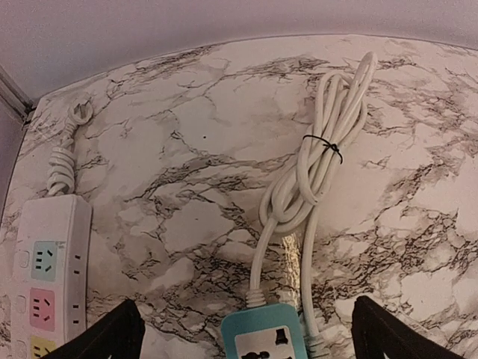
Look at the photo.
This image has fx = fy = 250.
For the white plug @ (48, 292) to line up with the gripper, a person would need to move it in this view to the right.
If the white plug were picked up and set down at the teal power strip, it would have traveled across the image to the right.
